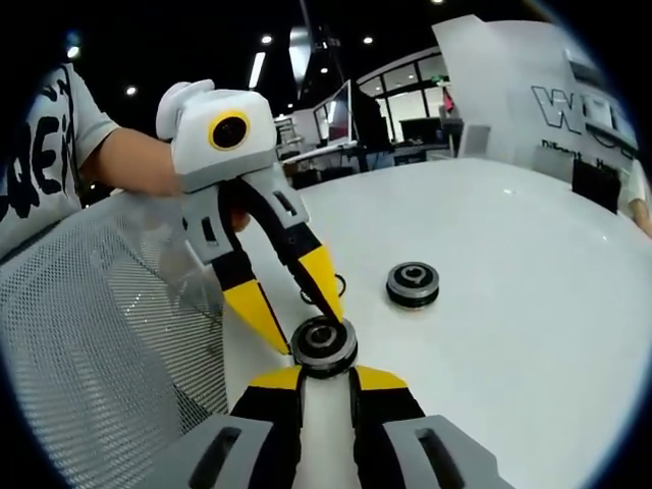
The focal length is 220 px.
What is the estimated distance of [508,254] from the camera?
180mm

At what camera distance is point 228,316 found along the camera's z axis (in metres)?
0.19

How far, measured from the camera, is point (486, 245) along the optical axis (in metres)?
0.20

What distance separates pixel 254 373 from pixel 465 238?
26.2 centimetres

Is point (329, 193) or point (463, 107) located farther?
point (463, 107)

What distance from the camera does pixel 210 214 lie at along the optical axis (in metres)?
0.13

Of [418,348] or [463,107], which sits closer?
[418,348]

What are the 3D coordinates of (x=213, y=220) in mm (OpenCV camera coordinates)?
(-76, -26, 126)

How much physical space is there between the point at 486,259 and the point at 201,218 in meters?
0.26

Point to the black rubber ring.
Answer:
(343, 282)

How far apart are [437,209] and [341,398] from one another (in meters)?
0.32

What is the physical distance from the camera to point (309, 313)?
17.5 cm

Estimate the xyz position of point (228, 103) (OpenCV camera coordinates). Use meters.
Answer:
(-0.062, -0.097, 0.097)

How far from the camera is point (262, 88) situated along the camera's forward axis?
9.546ft

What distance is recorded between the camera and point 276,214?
142 mm

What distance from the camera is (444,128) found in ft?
6.06

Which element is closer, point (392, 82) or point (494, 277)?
point (494, 277)

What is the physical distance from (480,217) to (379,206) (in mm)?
180
